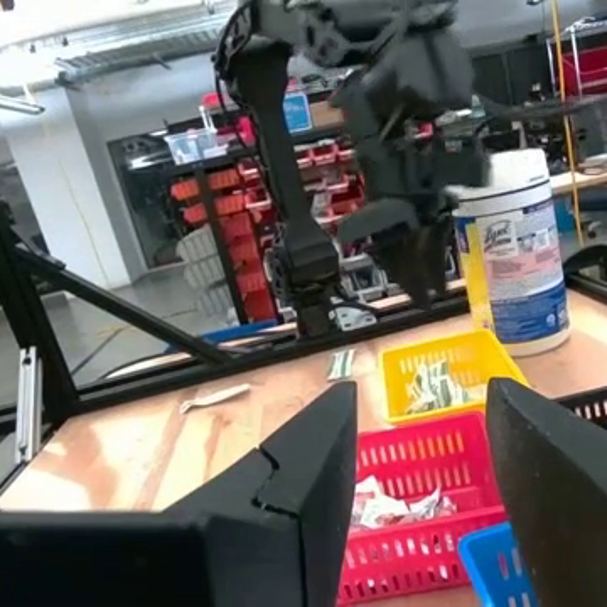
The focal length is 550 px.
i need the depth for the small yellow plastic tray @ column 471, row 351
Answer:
0.531 meters
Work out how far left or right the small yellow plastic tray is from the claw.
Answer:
right: 0.090 meters
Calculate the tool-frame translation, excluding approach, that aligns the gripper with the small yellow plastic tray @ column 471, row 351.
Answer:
right: 0.090 meters; down: 0.171 meters
